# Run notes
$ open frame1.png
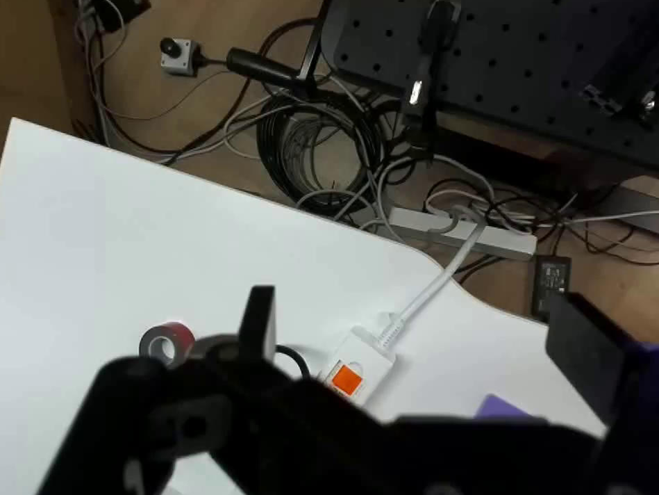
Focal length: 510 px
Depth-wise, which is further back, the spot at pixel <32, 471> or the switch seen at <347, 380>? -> The spot at pixel <32, 471>
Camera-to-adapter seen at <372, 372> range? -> Around 461mm
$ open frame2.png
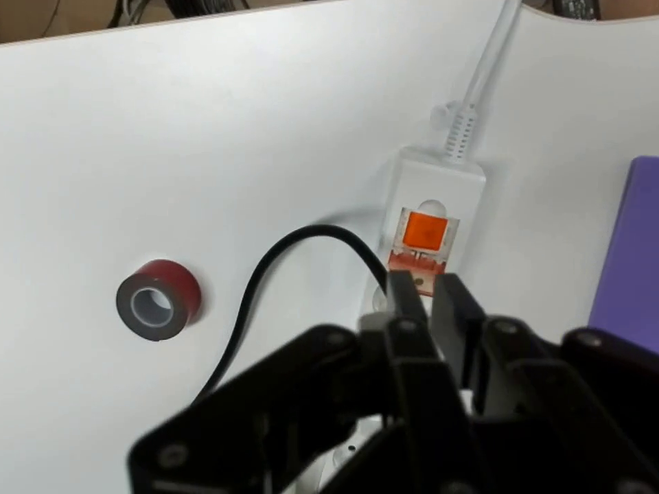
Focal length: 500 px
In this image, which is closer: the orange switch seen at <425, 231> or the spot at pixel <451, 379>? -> The spot at pixel <451, 379>
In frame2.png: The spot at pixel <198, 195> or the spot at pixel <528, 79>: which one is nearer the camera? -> The spot at pixel <528, 79>
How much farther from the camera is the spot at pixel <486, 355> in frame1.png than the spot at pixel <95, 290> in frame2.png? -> 98mm
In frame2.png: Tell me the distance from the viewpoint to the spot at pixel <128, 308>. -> Around 344mm
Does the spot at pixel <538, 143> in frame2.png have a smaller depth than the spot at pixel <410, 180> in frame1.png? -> Yes
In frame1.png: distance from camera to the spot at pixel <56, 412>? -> Around 560mm
